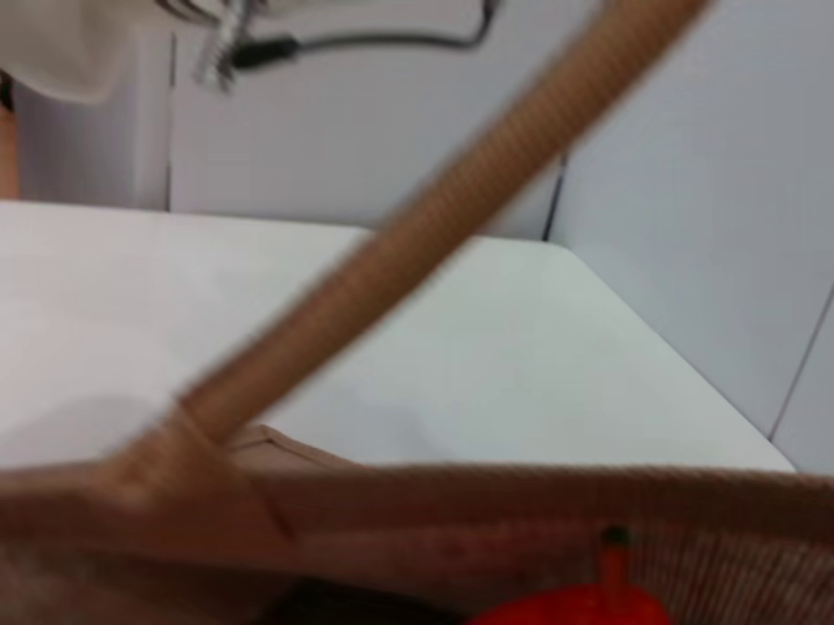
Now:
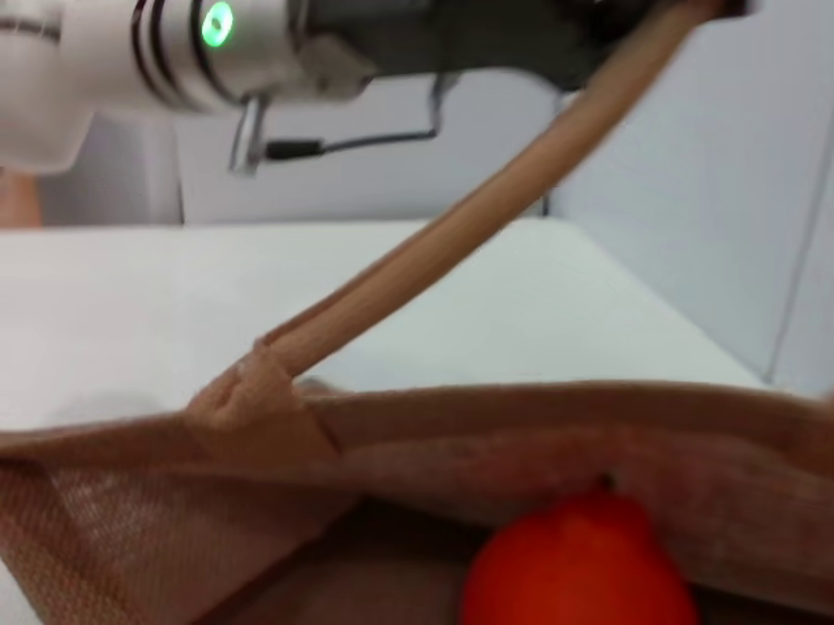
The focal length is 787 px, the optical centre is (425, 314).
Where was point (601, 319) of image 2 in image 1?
[601, 356]
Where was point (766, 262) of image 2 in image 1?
[788, 315]
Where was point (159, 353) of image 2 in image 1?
[127, 348]
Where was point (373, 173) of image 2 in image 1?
[373, 178]
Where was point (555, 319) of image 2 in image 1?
[554, 351]
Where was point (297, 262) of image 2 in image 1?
[285, 263]
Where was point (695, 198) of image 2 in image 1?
[713, 239]
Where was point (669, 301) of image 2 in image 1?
[673, 344]
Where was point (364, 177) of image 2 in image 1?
[363, 181]
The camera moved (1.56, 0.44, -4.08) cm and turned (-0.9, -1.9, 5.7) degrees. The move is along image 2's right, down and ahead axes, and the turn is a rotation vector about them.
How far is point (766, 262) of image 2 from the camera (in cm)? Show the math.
Same point in image 1: (788, 315)
Lens distortion: small
Without the rotation = (788, 315) rotated by (0.9, 1.9, -5.7) degrees = (818, 265)
Disparity in x = 818 − 766 = 52 px
Pixels from centre = 818 − 425 = 393 px
Depth = (focal length × move right − pixels from centre × move ahead) / disparity = (787 × 1.56 − 393 × (-4.08)) / 52 = (1227.72 − (-1603.44)) / 52 = 2831.16 / 52 = 54.4 cm
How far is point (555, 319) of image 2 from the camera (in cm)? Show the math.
Same point in image 1: (554, 351)
Lens distortion: small
Without the rotation = (554, 351) rotated by (0.9, 1.9, -5.7) degrees = (583, 324)
Disparity in x = 583 − 555 = 28 px
Pixels from centre = 583 − 425 = 158 px
Depth = (focal length × move right − pixels from centre × move ahead) / disparity = (787 × 1.56 − 158 × (-4.08)) / 28 = (1227.72 − (-644.64)) / 28 = 1872.36 / 28 = 66.9 cm
